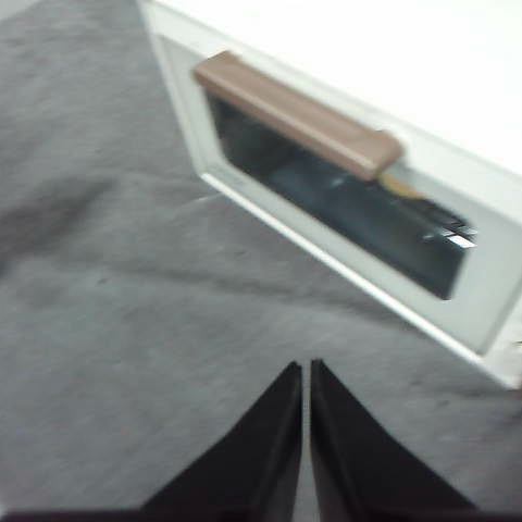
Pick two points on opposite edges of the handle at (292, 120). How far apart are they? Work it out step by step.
True size ≈ 2.5 cm
Edges: (285, 135), (305, 96)
Size in the image = √((305 − 285)² + (135 − 96)²) = 44 px
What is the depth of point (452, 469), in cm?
33.6
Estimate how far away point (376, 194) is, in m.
0.306
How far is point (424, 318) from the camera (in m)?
0.363
